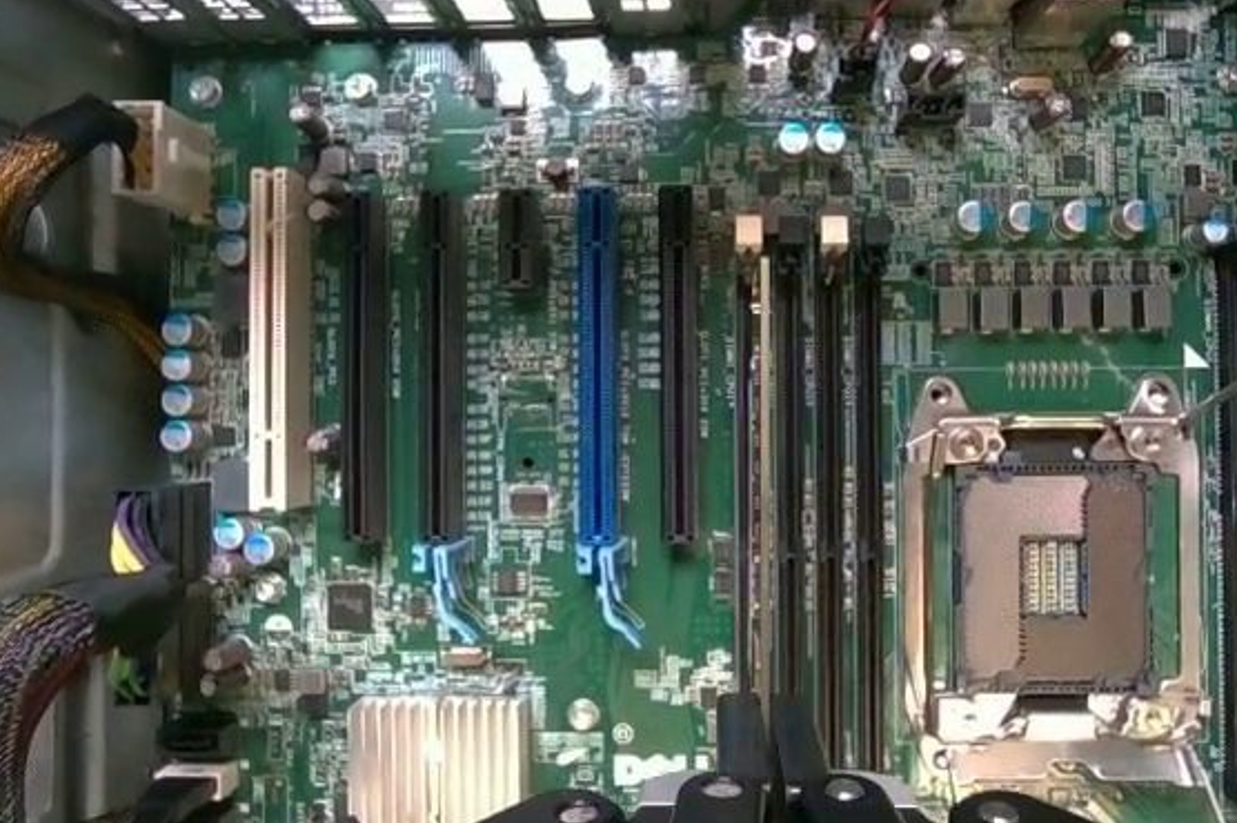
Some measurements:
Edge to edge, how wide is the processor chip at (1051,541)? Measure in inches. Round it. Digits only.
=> 2
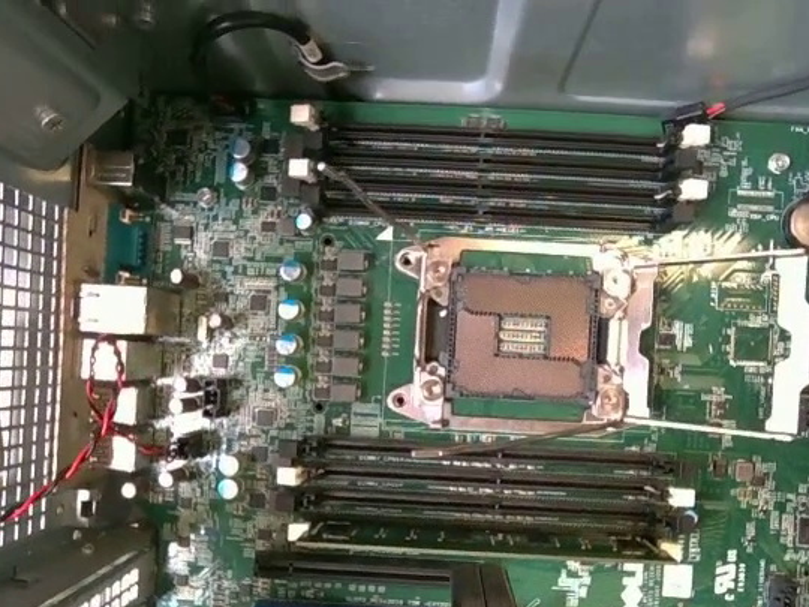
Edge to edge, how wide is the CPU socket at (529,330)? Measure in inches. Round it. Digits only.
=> 3
